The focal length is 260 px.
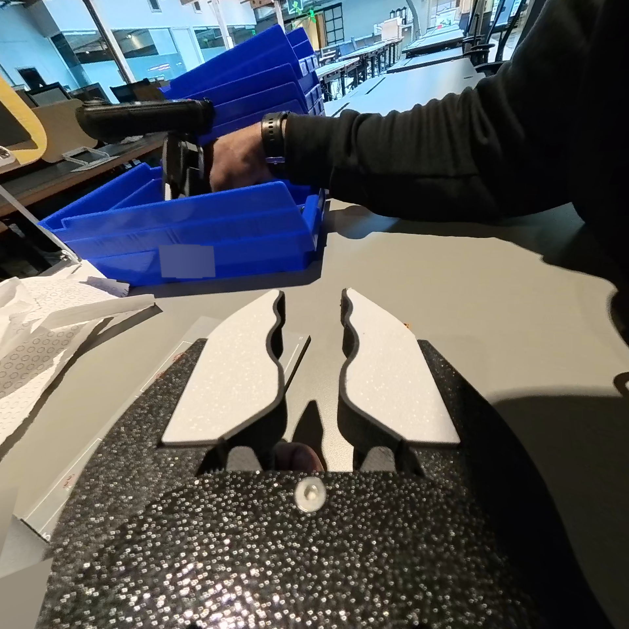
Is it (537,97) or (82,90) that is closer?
(537,97)

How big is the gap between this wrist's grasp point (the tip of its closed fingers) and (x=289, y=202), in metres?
0.137

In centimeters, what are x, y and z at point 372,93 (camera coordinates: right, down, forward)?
(32.1, -123.0, 146.7)

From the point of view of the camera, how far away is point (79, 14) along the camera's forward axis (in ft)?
15.716

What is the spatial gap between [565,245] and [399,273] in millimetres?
159

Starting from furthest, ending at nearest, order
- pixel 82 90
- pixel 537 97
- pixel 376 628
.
pixel 82 90 → pixel 537 97 → pixel 376 628

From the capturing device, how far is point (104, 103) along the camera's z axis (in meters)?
0.248

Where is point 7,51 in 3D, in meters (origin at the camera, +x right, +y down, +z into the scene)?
(-5.160, -4.407, 4.429)

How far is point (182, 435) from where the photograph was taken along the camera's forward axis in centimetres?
6.3

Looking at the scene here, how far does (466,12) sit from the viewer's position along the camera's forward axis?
414.0 centimetres

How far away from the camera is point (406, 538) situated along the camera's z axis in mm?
44

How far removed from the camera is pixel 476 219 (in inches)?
12.06

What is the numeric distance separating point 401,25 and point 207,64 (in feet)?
21.190

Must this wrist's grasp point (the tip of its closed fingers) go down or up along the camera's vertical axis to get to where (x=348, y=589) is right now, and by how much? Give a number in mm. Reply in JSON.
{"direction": "down", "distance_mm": 51}

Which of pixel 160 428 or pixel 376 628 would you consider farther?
pixel 160 428

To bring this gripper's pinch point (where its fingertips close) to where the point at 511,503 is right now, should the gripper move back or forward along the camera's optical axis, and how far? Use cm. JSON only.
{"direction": "back", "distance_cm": 9.1}

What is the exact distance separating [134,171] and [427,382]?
51.1cm

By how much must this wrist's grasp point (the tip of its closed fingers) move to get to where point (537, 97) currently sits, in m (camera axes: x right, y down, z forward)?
(0.185, -0.169, 0.075)

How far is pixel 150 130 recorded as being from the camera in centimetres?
27.1

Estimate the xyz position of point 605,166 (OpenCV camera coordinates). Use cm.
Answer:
(21.1, -10.7, 19.1)

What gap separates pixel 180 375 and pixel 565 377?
0.222 metres

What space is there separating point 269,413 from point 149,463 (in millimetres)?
27

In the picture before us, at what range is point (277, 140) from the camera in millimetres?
290

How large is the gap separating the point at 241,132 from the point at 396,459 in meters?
0.354

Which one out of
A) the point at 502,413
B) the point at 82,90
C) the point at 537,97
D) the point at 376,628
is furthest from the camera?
the point at 82,90

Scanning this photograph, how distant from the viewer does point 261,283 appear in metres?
0.308

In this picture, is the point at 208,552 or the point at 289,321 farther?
the point at 289,321
